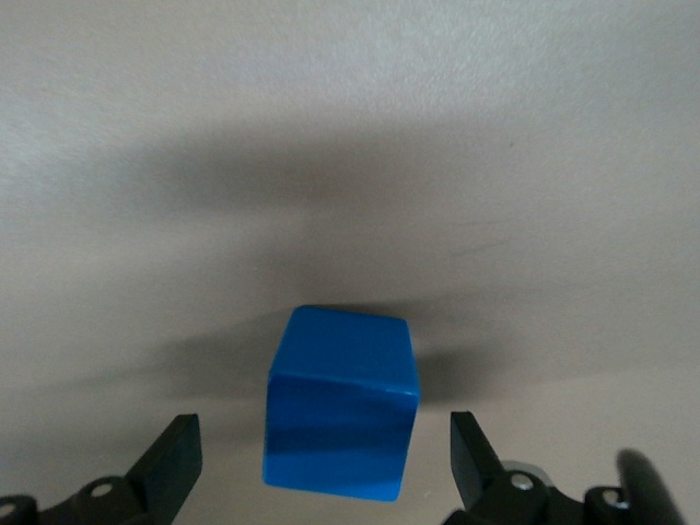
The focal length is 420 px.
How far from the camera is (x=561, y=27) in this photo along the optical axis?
0.472 feet

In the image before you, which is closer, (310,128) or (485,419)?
(310,128)

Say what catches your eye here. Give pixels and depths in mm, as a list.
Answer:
- blue cube (341, 403): 141 mm

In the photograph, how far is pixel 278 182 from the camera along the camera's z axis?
166 mm

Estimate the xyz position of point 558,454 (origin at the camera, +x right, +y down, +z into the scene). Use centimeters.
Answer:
(10.0, 9.3, 20.5)

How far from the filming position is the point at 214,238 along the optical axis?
0.572ft

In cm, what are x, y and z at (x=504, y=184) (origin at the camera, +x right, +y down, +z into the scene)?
(5.8, -3.1, 16.2)

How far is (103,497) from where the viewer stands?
99 millimetres

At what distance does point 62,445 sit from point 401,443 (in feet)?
0.598

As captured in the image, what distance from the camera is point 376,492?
15.1 centimetres

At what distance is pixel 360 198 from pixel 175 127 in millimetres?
75

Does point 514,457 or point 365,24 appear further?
point 514,457

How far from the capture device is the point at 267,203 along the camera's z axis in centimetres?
16.9

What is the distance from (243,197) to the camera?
0.552 feet

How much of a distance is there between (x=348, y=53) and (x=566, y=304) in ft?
0.436

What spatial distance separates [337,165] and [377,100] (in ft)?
0.092

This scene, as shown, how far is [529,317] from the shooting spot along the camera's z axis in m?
0.181

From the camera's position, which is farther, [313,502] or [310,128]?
[313,502]
